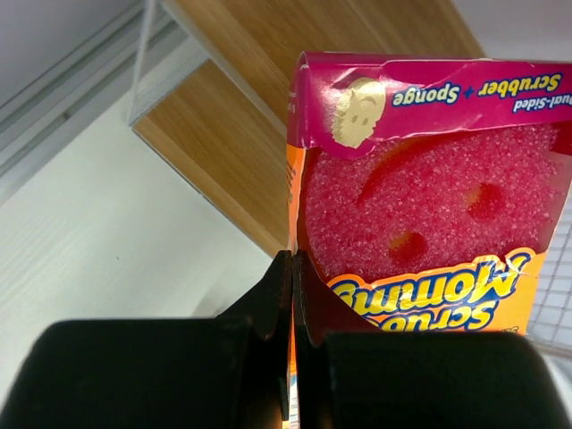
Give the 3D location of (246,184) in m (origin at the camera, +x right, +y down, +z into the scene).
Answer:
(-0.055, -0.038, 0.432)

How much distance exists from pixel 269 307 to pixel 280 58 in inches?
6.11

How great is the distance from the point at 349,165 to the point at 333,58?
35 millimetres

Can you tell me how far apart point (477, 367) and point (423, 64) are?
10.5cm

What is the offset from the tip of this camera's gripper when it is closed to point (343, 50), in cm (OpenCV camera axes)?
(3.2, -12.1, 6.6)

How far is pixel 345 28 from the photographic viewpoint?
217mm

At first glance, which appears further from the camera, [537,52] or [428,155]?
[537,52]

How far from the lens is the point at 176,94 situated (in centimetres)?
40.0

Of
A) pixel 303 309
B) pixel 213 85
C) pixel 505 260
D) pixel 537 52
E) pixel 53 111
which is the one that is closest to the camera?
pixel 303 309

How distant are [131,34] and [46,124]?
0.479 feet

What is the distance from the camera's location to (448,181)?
130mm

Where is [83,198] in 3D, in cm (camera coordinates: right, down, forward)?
(-21.7, -1.7, 36.3)

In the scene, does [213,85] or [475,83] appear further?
[213,85]

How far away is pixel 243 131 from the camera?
17.12 inches

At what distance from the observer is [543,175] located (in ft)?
0.440

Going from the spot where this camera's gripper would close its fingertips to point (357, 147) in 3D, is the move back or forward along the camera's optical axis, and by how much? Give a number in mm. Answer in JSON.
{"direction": "back", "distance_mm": 31}

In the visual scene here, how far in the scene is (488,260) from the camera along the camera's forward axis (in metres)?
0.142

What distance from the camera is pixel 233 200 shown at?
0.424 m

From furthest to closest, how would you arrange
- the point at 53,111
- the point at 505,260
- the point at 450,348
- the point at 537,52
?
the point at 53,111
the point at 537,52
the point at 505,260
the point at 450,348

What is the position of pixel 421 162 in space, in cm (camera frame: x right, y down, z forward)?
(4.7, -1.9, 12.5)

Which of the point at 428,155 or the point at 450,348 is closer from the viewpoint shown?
the point at 450,348

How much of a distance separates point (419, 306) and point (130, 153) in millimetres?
352

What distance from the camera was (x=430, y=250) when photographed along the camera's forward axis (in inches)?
5.43

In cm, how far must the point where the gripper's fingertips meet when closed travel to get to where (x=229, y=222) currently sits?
29.4

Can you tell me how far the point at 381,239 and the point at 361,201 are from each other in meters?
0.018

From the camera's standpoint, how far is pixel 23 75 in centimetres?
34.5

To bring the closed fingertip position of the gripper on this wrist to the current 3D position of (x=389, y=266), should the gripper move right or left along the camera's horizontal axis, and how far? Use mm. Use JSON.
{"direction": "right", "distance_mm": 38}
